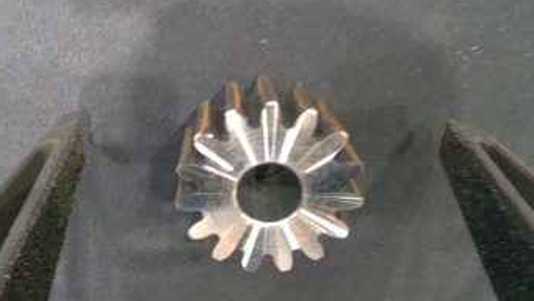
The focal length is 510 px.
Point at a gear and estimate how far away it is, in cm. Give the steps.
Pixel: (248, 193)
Edge pixels: (177, 174), (357, 174)
Size in the image = 357 − 177 = 180 px
Actual size ≈ 3.9 cm
Depth = focal length × actual size / size in the image = 510 × 3.9 / 180 = 11.1 cm
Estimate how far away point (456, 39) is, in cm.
12.2
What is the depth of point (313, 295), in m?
0.15
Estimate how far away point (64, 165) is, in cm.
11.4
